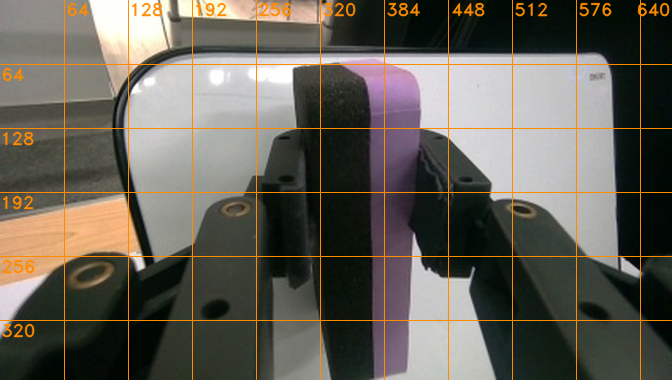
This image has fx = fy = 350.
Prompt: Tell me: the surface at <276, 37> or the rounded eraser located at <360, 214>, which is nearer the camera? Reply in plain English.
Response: It's the rounded eraser located at <360, 214>.

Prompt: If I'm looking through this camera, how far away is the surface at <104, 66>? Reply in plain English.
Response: Approximately 128.0cm.

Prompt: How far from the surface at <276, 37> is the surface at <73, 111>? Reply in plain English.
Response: Estimated: 92.7cm.

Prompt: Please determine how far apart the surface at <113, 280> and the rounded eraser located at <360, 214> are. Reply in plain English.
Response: Around 6.7cm.

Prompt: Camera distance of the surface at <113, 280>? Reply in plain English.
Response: 5.8cm from the camera.

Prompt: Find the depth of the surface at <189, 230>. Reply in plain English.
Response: Approximately 12.9cm.

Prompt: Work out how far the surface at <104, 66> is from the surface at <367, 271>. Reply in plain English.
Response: 154.2cm

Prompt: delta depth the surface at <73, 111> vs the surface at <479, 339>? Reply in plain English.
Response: 107.1cm.

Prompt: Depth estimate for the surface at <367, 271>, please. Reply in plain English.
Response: I'd estimate 11.3cm.

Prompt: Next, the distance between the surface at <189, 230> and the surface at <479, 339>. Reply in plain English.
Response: The distance is about 20.1cm.

